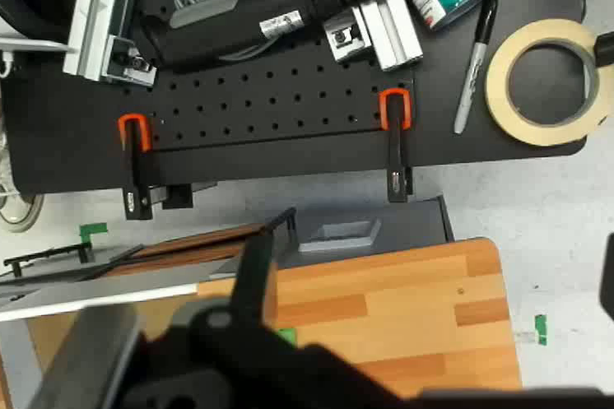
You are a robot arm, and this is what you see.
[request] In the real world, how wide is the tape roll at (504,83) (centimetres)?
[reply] Probably around 10.8 cm.
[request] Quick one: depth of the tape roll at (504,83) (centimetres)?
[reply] The tape roll at (504,83) sits about 53.7 cm away.
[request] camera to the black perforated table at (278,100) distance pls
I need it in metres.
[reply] The camera is 0.585 m from the black perforated table at (278,100).
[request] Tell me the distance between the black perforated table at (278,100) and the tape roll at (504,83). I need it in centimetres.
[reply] Around 21.2 cm.
